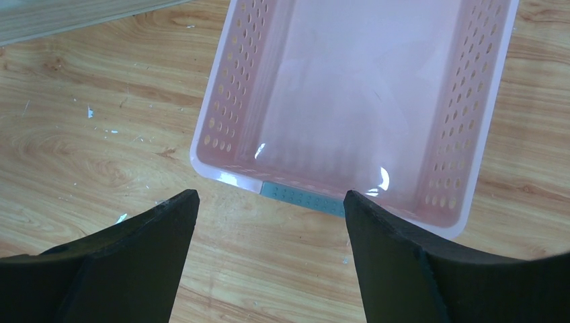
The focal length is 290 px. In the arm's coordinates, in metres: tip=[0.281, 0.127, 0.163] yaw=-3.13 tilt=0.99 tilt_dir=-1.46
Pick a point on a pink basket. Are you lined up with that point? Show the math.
Pink basket: pixel (222, 114)
Spot straight below the gripper: (289, 196)
Offset right in the image ≈ -0.063 m
Offset up in the image ≈ 0.073 m
Image right, in the arm's axes = (cos(yaw), sin(yaw)) = (cos(-3.13), sin(-3.13)) = (-1.000, -0.012)
Image up, in the arm's axes = (-sin(yaw), cos(yaw)) = (0.012, -1.000)
Move = offset right × image right + offset up × image up = -0.063 × (-1.000, -0.012) + 0.073 × (0.012, -1.000) = (0.064, -0.072) m
New position = tip + move = (0.281, 0.127) + (0.064, -0.072) = (0.345, 0.055) m
Distance to move = √(0.064² + (-0.072)²) = 0.096 m
Lined up (within 0.02 m)? 0.096 ≥ 0.02, so no
